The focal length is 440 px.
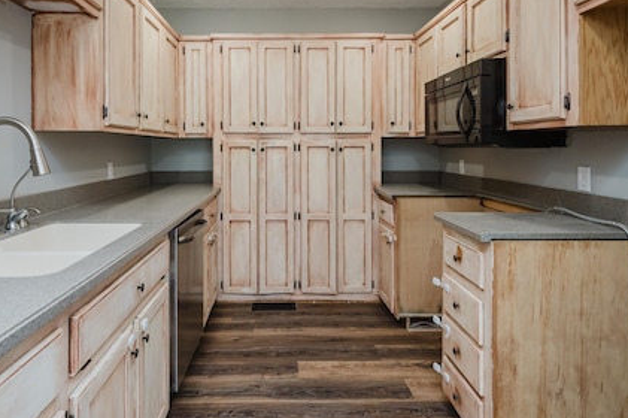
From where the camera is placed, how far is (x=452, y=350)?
2209 mm

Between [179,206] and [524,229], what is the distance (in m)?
1.74

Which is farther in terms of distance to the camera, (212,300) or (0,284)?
(212,300)

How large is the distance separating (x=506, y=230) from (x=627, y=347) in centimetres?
62

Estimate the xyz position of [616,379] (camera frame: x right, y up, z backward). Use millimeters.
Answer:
(1165, -655, -1867)

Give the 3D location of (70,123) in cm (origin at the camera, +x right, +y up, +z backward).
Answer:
(-119, 42, -204)

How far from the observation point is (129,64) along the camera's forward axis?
2390mm

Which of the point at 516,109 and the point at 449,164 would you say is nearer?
the point at 516,109

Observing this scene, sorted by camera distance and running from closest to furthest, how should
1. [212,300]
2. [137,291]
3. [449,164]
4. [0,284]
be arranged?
[0,284] → [137,291] → [212,300] → [449,164]

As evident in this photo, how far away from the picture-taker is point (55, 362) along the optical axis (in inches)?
39.1

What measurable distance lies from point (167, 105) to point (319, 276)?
73.2 inches

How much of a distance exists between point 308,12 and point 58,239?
308cm

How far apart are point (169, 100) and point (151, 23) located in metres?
0.65

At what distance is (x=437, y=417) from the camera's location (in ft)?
7.35

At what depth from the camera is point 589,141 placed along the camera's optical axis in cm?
216

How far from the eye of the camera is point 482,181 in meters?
3.39

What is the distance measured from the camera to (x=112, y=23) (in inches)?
84.5

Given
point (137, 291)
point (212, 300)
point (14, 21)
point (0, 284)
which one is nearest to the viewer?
point (0, 284)

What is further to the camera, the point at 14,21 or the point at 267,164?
the point at 267,164

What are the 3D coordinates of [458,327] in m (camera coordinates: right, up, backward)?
(0.66, -0.54, -2.14)

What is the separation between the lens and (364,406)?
7.53ft

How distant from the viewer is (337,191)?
374 cm

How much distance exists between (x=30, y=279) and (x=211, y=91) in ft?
9.17
